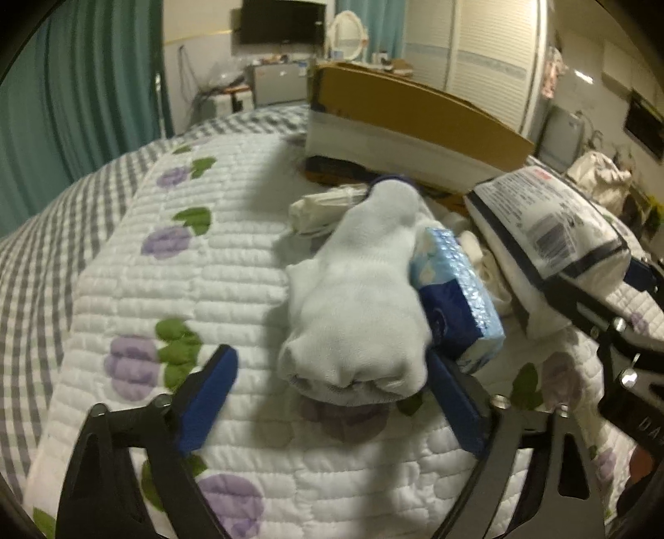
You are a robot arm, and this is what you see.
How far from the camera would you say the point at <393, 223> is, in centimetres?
13 cm

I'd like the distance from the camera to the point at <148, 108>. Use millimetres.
1157 mm

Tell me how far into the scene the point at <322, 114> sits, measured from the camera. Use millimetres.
176 mm

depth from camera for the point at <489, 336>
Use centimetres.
7 cm

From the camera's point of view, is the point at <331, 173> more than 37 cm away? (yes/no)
No

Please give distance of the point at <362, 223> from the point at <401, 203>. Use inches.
1 in

